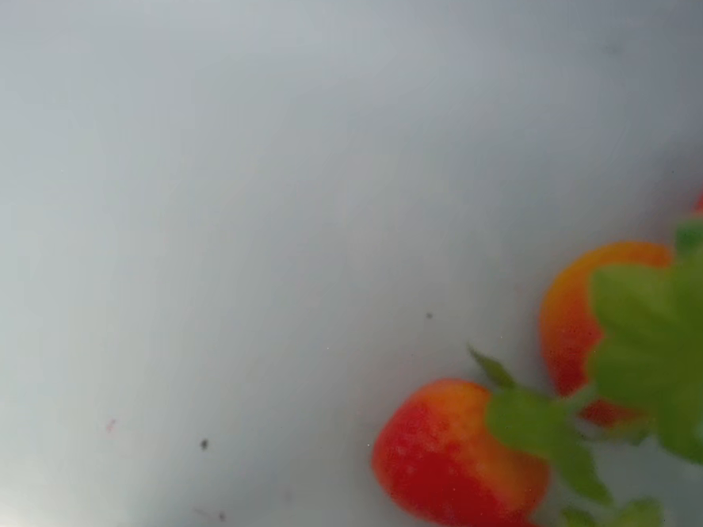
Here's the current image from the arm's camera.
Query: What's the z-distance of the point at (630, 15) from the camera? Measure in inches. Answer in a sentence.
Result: Along the camera's viewing axis, the point at (630, 15) is 3.6 in out.
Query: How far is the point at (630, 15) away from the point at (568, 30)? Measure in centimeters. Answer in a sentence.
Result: The actual distance between the point at (630, 15) and the point at (568, 30) is close to 0.9 cm.
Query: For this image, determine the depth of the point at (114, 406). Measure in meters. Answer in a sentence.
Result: In this image, the depth of the point at (114, 406) is roughly 0.083 m.
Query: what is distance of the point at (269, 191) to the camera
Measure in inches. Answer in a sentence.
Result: Relative to the camera, the point at (269, 191) sits at a depth of 3.4 in.
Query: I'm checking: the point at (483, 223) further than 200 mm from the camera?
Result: no
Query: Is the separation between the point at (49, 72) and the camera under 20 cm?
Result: yes
